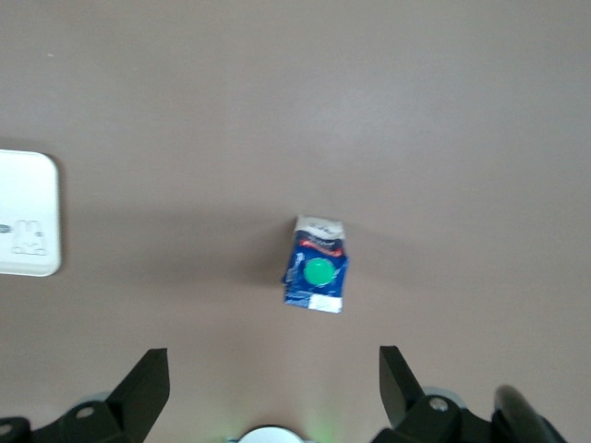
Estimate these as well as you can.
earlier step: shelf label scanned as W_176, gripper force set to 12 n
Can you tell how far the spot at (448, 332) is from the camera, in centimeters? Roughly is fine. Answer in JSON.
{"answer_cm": 66}
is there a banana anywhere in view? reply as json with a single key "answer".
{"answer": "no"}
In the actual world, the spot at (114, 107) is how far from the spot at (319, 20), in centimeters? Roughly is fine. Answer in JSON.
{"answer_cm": 36}
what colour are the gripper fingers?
the gripper fingers are black.
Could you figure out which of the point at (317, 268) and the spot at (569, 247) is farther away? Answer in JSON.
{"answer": "spot at (569, 247)"}
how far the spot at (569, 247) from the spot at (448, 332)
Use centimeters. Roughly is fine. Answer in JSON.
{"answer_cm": 26}
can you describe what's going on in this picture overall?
a small blue and white package with a green circle on it lies on a plain greyish-beige surface. part of a white object with rounded corners and a faint bunny drawing shows at the left edge. two black gripper fingers reach in from the bottom, with a white rounded thing between them.
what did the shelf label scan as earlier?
the shelf label scanned as W_176.
